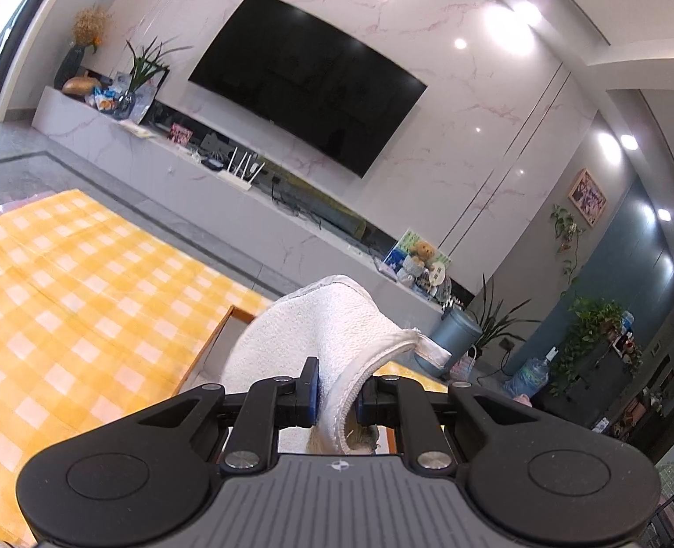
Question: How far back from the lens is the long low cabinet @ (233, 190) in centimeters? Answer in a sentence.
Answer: The camera sees the long low cabinet @ (233, 190) at a depth of 164 centimetres.

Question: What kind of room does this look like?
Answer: It looks like a living room in a home.

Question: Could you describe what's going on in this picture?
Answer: A black two-fingered gripper is holding a white cloth above an open box on a table with a yellow and white checked covering. Behind it, a large dark screen hangs on a marble-patterned wall above a long ledge holding plants and various small items. More greenery and a large water bottle can be seen on the right, and the whole view is tilted.

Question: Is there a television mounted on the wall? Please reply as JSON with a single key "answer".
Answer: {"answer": "yes"}

